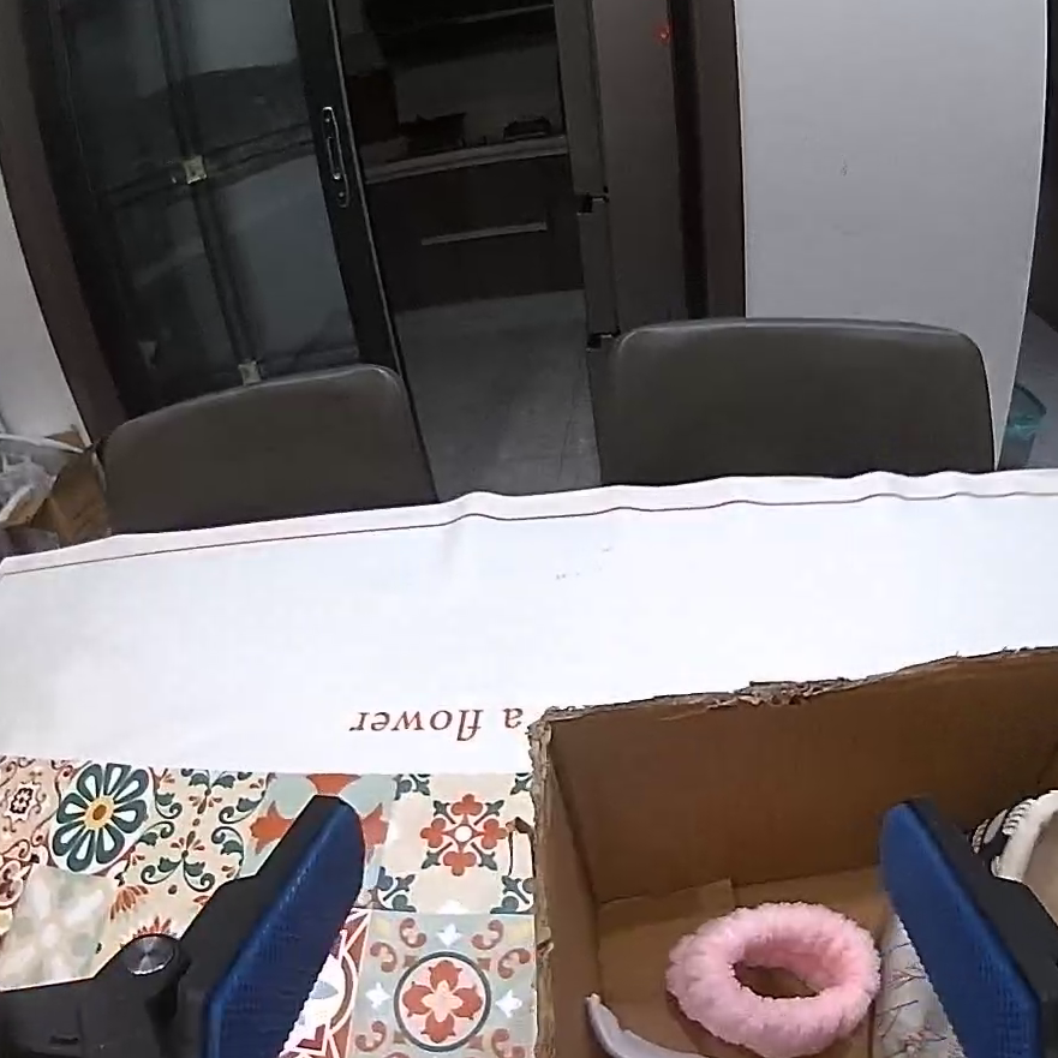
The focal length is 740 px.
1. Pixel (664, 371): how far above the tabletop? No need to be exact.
Its height is 79 millimeters.
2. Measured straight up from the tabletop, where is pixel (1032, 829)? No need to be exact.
It's 113 millimeters up.
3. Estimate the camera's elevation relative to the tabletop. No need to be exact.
It's 350 millimeters up.
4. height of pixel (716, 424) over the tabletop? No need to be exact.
Its height is 33 millimeters.
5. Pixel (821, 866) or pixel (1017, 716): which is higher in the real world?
It's pixel (1017, 716).
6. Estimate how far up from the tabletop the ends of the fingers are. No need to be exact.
The tips are 238 millimeters up.
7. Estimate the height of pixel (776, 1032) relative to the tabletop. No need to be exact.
Its height is 57 millimeters.
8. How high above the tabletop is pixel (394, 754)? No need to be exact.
It's 0 millimeters up.
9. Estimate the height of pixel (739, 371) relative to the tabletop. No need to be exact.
Its height is 76 millimeters.
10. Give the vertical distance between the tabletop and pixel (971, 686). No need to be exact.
Its height is 144 millimeters.
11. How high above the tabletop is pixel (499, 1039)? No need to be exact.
Its height is 0 millimeters.
